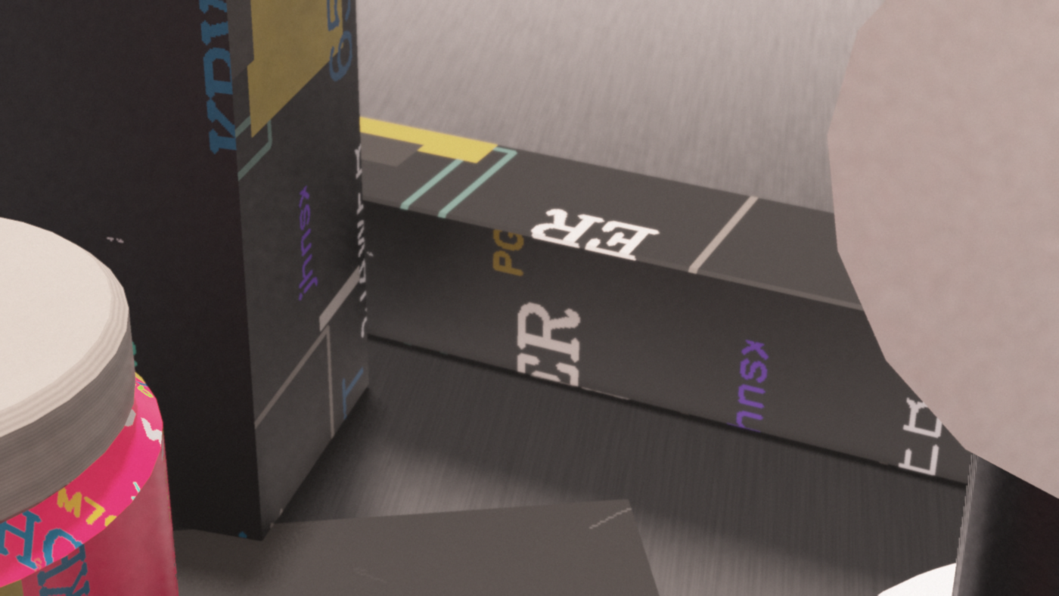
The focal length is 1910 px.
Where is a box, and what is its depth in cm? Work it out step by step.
Position in the image: (635, 293)
Opposite edges: (638, 401), (692, 185)
Size in pixels = sqrt((692 - 638)^2 + (401 - 185)^2) = 223 px
True size ≈ 5.4 cm
Depth = focal length * true size / size in pixels = 1910 * 5.4 / 223 = 46.3 cm
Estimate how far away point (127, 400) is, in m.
0.25
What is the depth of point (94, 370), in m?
0.23
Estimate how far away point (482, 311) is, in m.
0.45
